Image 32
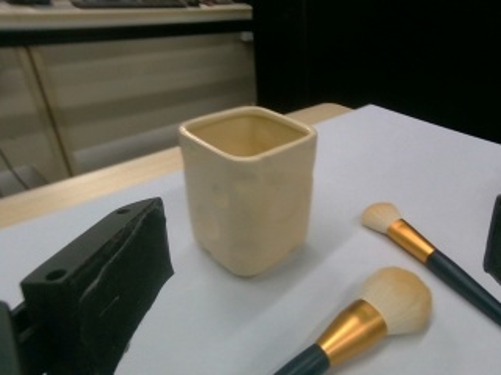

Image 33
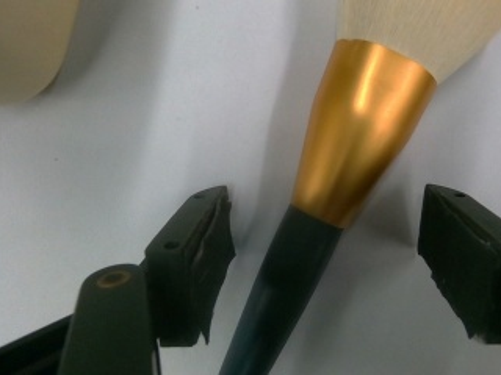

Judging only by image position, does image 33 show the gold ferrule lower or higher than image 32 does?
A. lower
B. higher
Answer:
B.
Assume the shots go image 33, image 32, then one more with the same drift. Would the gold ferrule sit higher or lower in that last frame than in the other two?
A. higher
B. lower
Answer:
B.
